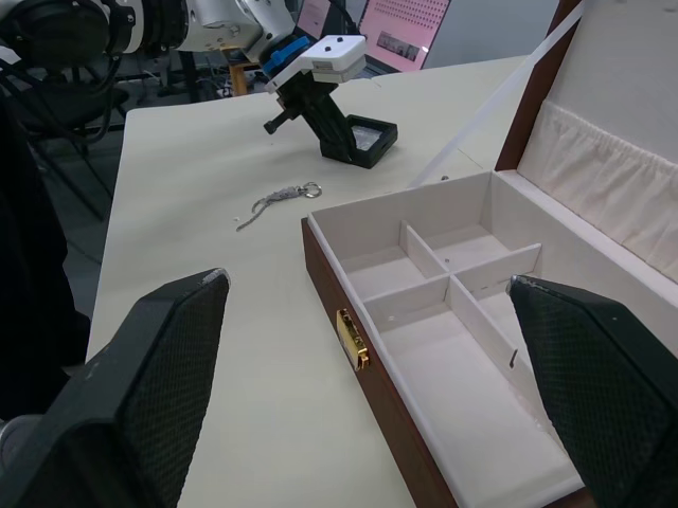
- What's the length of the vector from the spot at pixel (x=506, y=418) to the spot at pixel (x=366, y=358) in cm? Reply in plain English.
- About 8.7 centimeters.
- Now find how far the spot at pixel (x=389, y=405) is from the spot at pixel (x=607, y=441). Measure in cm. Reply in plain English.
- They're about 14.8 centimeters apart.
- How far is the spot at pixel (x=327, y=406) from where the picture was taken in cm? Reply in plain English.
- Its depth is about 24.6 centimeters.
